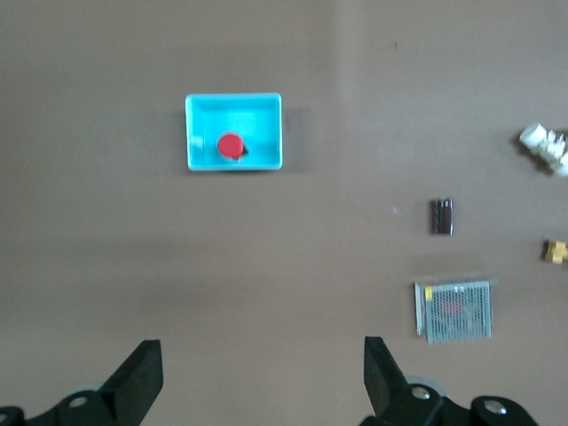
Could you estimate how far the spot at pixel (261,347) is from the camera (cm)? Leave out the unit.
63
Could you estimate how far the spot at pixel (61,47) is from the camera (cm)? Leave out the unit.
57
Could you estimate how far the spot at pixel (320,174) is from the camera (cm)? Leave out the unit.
59
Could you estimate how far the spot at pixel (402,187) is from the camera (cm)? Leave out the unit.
59
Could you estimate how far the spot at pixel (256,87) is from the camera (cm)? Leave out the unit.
58
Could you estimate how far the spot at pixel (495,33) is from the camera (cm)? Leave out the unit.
57
